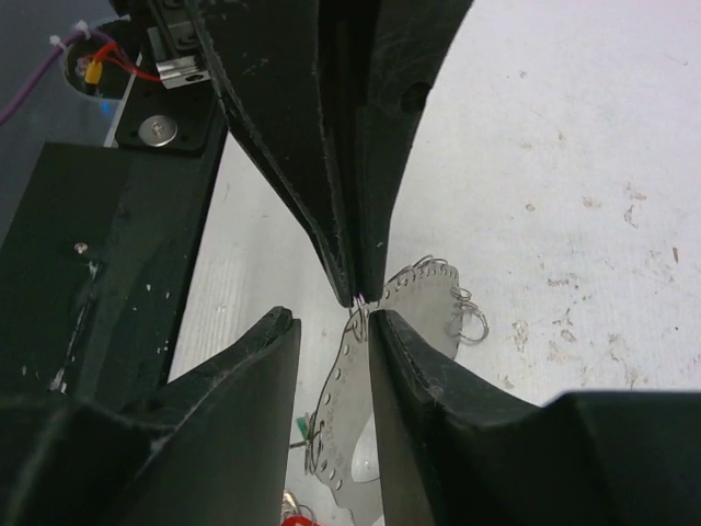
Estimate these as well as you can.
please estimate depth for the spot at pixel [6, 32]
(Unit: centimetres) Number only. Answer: 40.9
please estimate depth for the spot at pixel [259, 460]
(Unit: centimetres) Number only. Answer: 8.7
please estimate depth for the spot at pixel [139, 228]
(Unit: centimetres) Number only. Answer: 33.8
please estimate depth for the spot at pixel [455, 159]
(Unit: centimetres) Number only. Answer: 37.8
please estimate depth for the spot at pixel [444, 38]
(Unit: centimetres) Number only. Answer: 10.0
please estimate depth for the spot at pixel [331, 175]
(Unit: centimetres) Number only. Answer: 12.2
